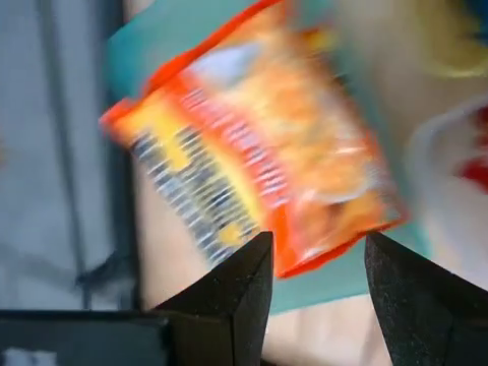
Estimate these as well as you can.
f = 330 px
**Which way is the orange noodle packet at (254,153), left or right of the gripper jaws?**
left

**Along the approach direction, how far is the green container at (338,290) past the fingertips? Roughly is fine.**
6 centimetres

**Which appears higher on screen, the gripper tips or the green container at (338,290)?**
the gripper tips

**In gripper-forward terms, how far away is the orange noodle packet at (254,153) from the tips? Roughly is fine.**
6 centimetres

